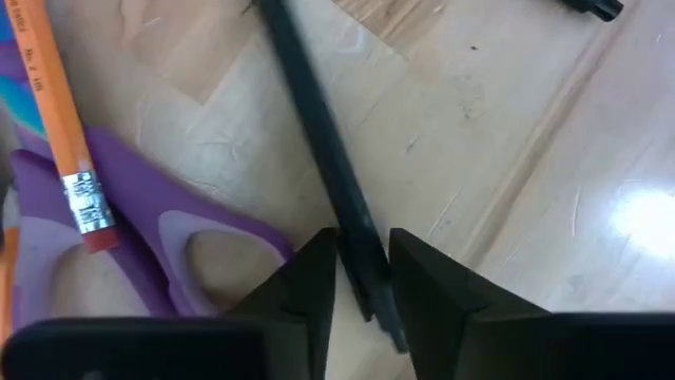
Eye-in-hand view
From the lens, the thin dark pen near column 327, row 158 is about 10.4 cm away.
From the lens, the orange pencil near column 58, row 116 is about 8.5 cm away.
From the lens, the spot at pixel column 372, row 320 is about 11.5 cm away.
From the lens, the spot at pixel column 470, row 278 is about 7.4 cm away.
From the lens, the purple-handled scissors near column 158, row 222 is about 9.9 cm away.
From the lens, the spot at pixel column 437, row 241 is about 11.4 cm away.
